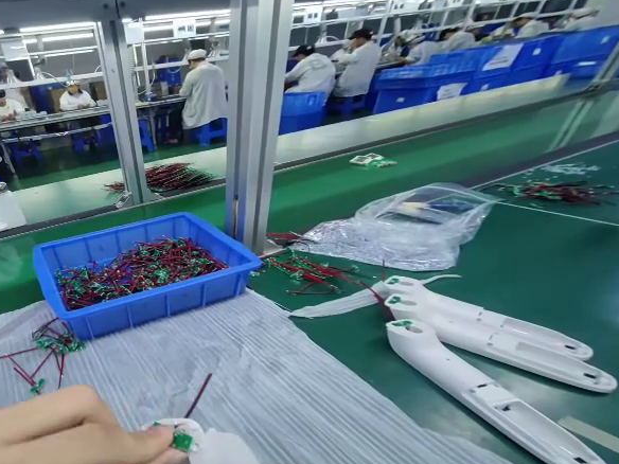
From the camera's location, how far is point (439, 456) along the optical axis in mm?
313

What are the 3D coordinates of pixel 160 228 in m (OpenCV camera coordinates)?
(-0.192, -0.008, 0.474)

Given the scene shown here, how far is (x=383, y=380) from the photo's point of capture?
0.366 meters

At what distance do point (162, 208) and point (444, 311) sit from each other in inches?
20.80

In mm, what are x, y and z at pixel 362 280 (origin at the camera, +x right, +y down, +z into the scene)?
(57, 80, 510)

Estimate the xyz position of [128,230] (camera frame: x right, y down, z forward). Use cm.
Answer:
(-22.8, -0.4, 43.9)

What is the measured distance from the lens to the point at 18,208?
531mm

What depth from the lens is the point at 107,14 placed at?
44.9cm

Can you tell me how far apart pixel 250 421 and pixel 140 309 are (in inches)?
6.23

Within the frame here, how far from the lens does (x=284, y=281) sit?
18.98 inches

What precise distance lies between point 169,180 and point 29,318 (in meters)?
0.567

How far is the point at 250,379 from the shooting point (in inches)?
12.77

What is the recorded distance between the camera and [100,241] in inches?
16.30

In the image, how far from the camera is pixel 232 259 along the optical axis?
1.435 ft

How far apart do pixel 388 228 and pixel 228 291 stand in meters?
0.243

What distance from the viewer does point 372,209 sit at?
0.572 meters

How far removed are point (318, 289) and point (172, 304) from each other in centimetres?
18.5
